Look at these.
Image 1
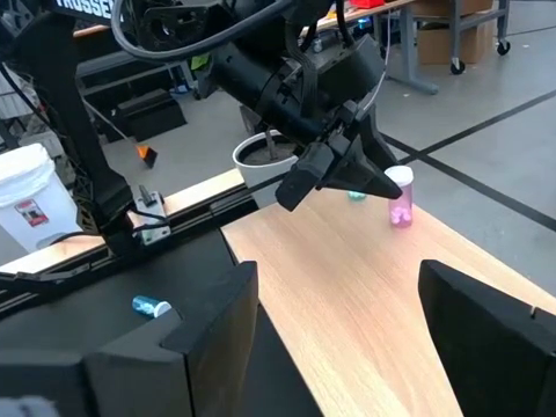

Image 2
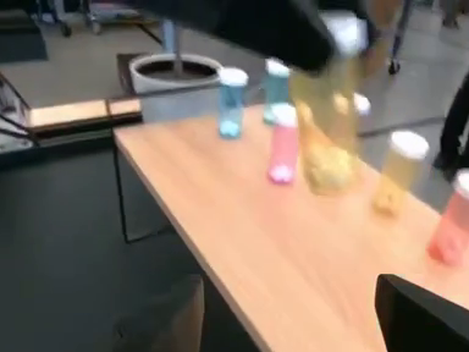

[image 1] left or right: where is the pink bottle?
right
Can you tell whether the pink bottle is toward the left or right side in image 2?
right
